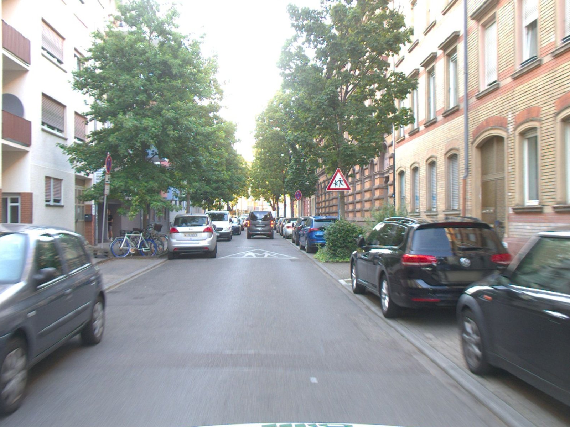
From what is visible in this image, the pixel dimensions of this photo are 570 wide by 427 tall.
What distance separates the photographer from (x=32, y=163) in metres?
20.6

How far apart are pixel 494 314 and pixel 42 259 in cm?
426

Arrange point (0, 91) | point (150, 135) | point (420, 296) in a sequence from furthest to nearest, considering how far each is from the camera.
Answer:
point (150, 135), point (0, 91), point (420, 296)

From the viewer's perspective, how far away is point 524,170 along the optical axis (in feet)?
49.3

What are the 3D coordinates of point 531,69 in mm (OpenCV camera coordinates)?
(6055, -3383, 14193)

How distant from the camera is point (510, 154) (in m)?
15.6

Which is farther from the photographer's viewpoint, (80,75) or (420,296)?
(80,75)

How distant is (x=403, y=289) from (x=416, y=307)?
287 millimetres

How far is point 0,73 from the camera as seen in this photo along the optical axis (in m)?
18.1

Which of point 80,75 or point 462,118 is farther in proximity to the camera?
point 80,75

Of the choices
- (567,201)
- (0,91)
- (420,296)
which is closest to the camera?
(420,296)

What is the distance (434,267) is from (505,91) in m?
9.84

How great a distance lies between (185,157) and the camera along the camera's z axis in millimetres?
22867

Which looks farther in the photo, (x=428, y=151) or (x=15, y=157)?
(x=428, y=151)

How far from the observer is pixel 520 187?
49.3 ft

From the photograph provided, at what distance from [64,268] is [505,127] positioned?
523 inches

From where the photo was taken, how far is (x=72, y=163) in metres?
21.7

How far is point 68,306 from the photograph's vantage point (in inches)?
223

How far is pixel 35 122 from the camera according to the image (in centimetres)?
2089

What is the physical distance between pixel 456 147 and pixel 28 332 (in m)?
17.4

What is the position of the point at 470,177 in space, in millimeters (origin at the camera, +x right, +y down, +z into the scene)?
(5946, -1104, 18541)

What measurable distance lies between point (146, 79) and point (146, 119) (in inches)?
80.5

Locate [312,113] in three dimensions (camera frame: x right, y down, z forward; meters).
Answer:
(0.93, -3.19, 19.19)
